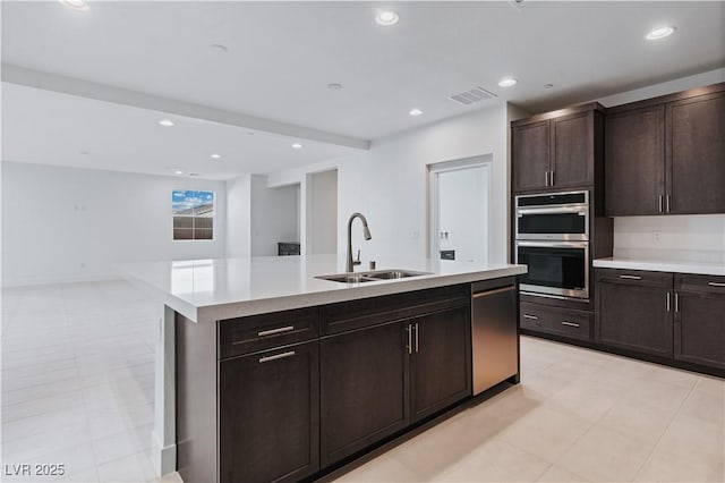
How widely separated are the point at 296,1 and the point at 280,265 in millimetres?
1768

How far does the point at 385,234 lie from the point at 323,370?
439cm

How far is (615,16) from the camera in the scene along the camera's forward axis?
2617mm

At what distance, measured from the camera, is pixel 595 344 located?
368 centimetres

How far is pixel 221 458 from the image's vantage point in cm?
140

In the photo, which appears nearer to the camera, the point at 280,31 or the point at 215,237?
the point at 280,31

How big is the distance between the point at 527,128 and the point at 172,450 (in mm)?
4322

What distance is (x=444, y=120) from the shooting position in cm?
503

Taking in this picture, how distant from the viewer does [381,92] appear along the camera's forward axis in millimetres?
4062

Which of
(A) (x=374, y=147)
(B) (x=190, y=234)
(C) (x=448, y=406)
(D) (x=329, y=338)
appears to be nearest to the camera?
(D) (x=329, y=338)

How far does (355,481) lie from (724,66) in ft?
14.8

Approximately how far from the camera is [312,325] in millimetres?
1642

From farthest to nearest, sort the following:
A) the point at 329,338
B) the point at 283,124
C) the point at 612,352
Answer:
1. the point at 283,124
2. the point at 612,352
3. the point at 329,338

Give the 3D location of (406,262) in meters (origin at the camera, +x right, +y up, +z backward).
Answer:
(0.35, -0.17, -3.04)

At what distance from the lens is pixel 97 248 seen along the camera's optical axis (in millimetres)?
8844

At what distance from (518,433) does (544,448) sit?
17 cm

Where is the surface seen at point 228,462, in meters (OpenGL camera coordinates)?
(-0.51, -0.83, -1.41)

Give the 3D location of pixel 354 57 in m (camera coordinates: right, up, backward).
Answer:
(-0.07, 1.58, -3.22)

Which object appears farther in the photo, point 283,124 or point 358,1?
point 283,124

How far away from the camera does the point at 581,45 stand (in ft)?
9.96

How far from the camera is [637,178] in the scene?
3617 mm

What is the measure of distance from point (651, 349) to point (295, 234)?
8330 mm

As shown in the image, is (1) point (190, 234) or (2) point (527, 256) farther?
(1) point (190, 234)
